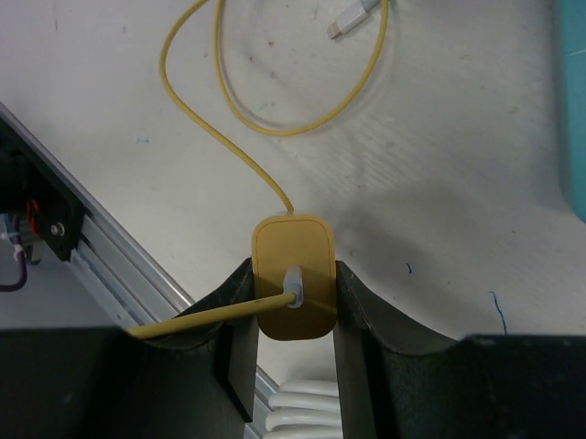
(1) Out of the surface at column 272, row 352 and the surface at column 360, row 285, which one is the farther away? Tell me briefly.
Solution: The surface at column 272, row 352 sits farther back.
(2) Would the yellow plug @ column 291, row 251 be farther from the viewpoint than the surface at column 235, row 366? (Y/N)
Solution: Y.
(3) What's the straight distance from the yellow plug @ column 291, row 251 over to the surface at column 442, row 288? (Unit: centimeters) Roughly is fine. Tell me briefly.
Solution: Roughly 9 centimetres in a straight line.
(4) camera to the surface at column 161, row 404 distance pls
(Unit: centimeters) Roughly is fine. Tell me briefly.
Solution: Roughly 5 centimetres.
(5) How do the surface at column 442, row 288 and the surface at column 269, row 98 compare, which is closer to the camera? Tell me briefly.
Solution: The closer one is the surface at column 442, row 288.
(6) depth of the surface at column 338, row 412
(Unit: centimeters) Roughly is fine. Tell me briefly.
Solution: About 19 centimetres.
